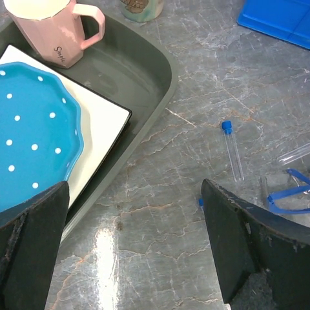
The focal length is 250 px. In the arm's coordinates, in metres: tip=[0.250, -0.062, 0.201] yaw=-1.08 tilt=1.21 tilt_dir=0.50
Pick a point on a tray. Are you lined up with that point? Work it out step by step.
Tray: at (150, 71)
Spot straight below the gripper: (140, 217)
Offset right in the image ≈ 0.016 m
Offset up in the image ≈ 0.208 m
Image right, in the arm's axes = (cos(yaw), sin(yaw)) = (cos(-1.08), sin(-1.08)) = (0.471, -0.882)
Image up, in the arm's axes = (-sin(yaw), cos(yaw)) = (0.882, 0.471)
Move = offset right × image right + offset up × image up = 0.016 × (0.471, -0.882) + 0.208 × (0.882, 0.471) = (0.191, 0.084) m
Target = tip + move = (0.250, -0.062) + (0.191, 0.084) = (0.441, 0.022) m
Distance to move = √(0.191² + 0.084²) = 0.209 m
Lined up (within 0.02 m)? 0.209 ≥ 0.02, so no
